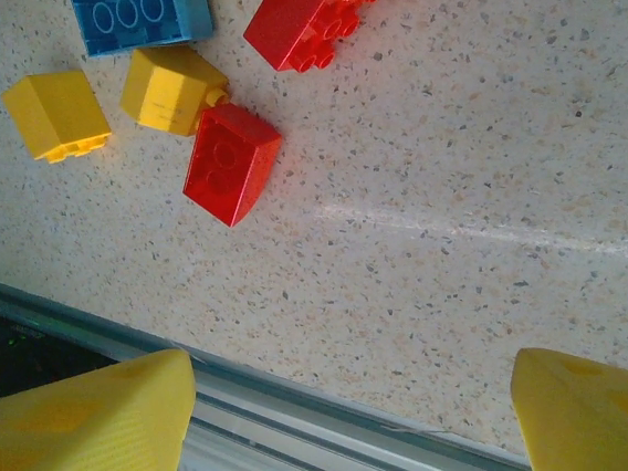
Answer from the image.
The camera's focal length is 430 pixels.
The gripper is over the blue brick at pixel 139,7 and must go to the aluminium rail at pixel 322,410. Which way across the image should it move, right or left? Right
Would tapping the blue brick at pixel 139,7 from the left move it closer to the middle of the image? Yes
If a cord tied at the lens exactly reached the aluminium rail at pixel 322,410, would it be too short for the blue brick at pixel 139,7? No
